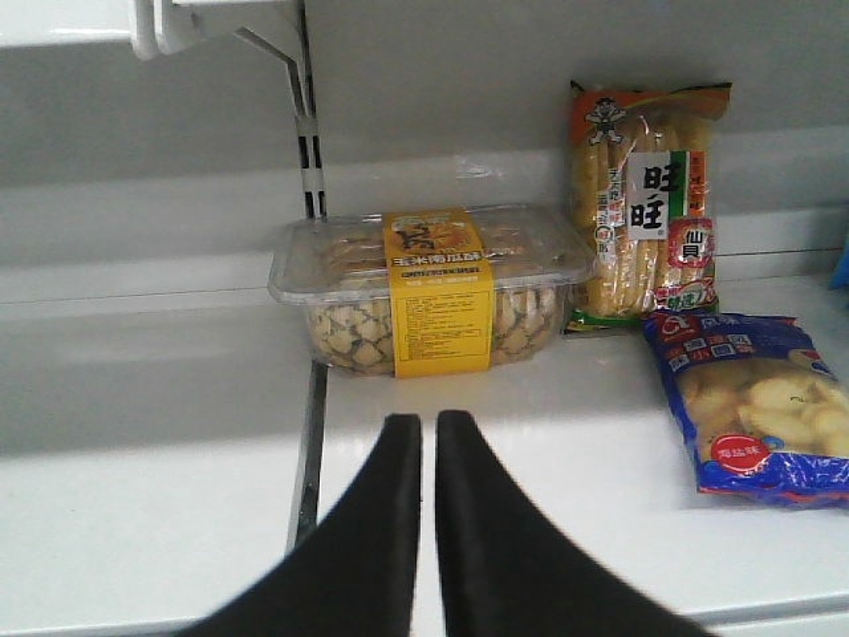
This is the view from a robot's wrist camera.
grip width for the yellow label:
7.2 cm
